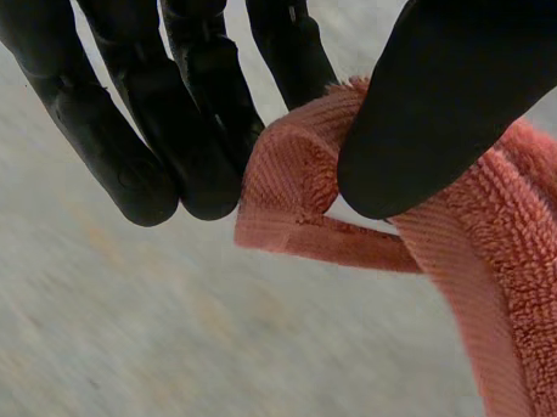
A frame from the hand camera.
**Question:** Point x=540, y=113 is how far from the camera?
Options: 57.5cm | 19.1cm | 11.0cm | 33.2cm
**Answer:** 57.5cm

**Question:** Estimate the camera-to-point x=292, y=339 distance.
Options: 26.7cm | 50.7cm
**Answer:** 50.7cm

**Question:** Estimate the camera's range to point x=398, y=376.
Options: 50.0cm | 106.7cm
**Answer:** 50.0cm

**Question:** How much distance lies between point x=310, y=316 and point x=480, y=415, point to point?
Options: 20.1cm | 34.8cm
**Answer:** 20.1cm

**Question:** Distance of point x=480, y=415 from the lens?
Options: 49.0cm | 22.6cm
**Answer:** 49.0cm

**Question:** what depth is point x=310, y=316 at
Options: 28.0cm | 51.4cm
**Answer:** 51.4cm

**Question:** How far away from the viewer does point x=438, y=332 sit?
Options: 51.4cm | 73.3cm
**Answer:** 51.4cm

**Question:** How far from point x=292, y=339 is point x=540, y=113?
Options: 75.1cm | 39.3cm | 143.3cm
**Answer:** 39.3cm

